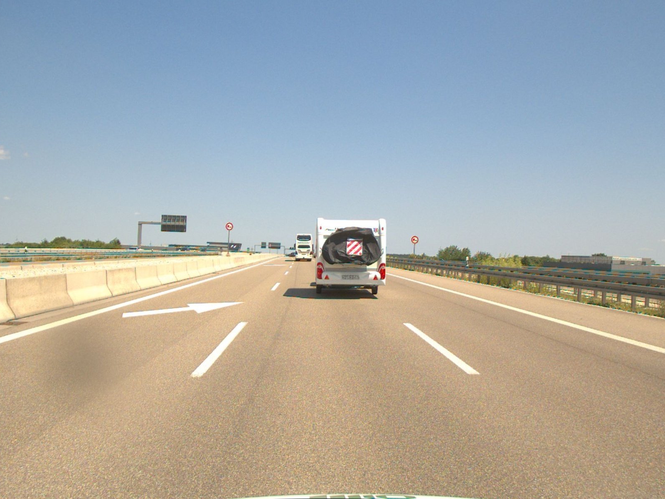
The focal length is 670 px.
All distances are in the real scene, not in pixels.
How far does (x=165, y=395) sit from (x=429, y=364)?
3834 mm

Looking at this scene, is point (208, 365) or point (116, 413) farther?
point (208, 365)

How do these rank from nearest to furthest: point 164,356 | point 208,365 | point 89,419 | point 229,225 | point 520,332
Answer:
point 89,419 < point 208,365 < point 164,356 < point 520,332 < point 229,225

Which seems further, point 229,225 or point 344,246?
point 229,225

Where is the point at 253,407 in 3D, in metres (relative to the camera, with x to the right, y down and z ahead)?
(-0.78, 1.49, 6.63)

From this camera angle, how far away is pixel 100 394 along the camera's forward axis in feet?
23.1

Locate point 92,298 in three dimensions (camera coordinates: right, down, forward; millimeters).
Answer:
(-6792, 1321, 18914)

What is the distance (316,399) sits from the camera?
22.9 ft

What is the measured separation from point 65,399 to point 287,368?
9.64 ft

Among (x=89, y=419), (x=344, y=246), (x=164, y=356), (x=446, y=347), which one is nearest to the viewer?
(x=89, y=419)

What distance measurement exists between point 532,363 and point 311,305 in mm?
9955

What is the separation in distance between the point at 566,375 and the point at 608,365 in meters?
1.23

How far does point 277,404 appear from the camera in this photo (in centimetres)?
670

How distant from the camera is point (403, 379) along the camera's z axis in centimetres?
805

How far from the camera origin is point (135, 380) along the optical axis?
7.83 metres

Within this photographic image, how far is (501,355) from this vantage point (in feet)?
33.0

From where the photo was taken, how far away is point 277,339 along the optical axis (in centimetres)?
1158

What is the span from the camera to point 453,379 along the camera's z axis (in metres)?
8.18

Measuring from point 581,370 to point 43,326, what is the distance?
31.6 feet

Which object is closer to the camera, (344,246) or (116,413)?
(116,413)

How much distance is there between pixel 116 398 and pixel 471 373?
4323 millimetres

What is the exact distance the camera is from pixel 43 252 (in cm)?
6335

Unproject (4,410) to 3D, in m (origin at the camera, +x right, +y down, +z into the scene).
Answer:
(-3.08, 1.44, 6.29)
